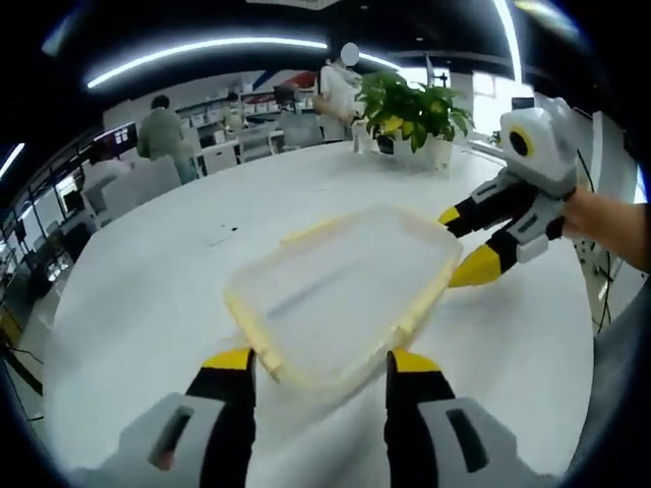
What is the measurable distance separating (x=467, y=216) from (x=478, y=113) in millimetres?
5404

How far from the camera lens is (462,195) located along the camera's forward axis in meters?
0.424

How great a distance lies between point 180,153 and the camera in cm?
171.4

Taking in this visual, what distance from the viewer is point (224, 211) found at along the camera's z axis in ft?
1.374

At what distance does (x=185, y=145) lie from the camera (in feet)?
5.905

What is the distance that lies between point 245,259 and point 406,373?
24.5cm

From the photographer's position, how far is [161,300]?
21.8 centimetres

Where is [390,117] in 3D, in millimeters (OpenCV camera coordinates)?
(186, -365, 474)

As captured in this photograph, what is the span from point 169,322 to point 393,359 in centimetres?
23.2

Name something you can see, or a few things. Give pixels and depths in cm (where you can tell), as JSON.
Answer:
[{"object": "container", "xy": [341, 297]}, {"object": "white table", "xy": [153, 275], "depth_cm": 26.2}]

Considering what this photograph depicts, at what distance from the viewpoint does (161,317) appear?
0.196 metres

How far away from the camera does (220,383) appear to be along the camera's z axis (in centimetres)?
6.8

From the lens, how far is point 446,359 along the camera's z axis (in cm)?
14.3

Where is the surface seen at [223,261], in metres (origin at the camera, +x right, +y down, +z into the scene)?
(-0.136, 0.013, 0.277)

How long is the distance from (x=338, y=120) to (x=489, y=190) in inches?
56.04

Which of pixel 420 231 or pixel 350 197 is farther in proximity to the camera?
pixel 350 197

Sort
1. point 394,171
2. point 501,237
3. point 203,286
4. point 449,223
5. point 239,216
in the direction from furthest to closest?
point 394,171 → point 239,216 → point 203,286 → point 449,223 → point 501,237

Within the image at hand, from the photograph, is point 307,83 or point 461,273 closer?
point 461,273
